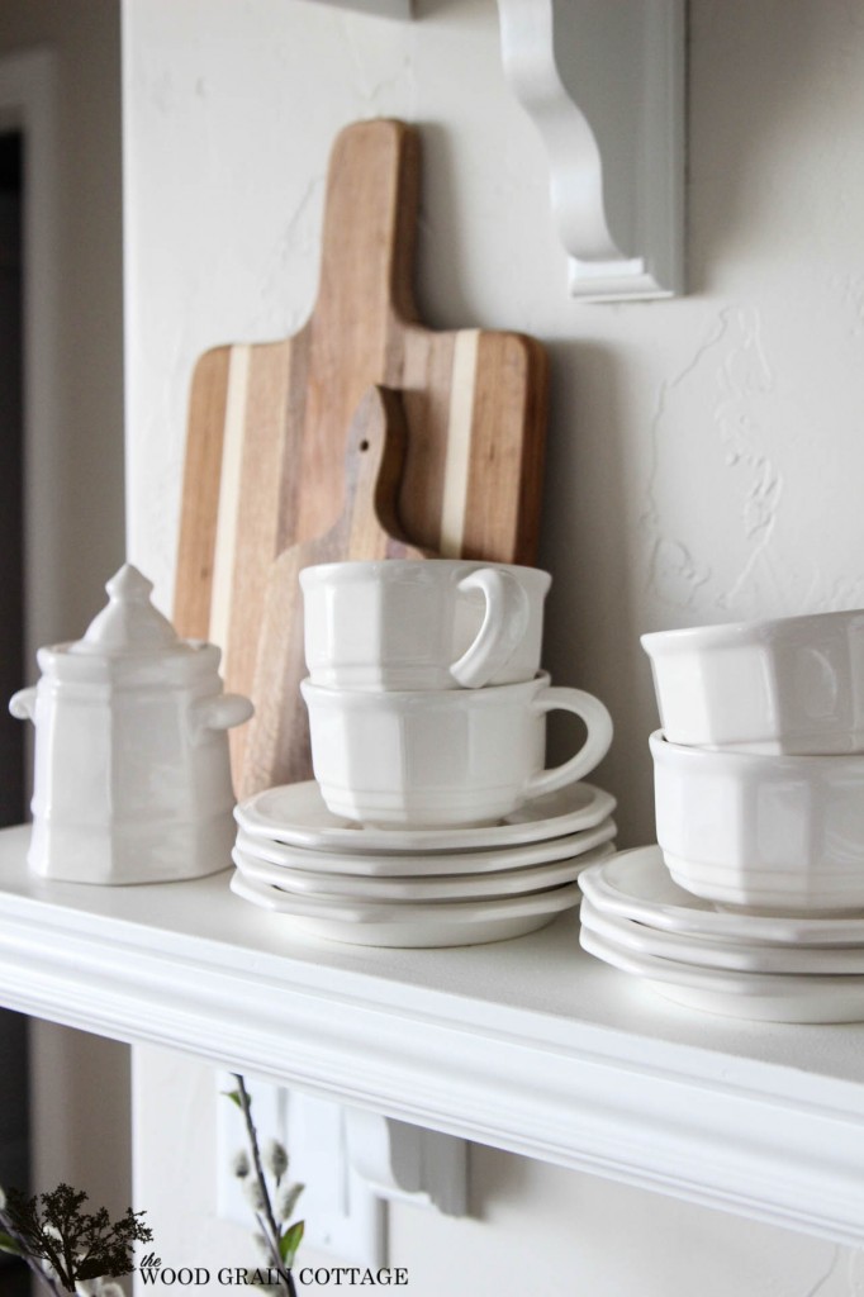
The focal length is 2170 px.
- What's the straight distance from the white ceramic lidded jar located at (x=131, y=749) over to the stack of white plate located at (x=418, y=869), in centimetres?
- 16.5 centimetres
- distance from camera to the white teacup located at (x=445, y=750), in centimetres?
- 87.3 centimetres
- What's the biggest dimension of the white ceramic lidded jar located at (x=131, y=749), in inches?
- 5.5 inches
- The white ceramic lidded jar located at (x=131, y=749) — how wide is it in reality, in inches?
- 3.3 inches
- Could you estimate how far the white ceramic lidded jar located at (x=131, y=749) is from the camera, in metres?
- 0.957 metres
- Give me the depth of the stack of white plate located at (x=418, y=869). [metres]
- 0.862 metres
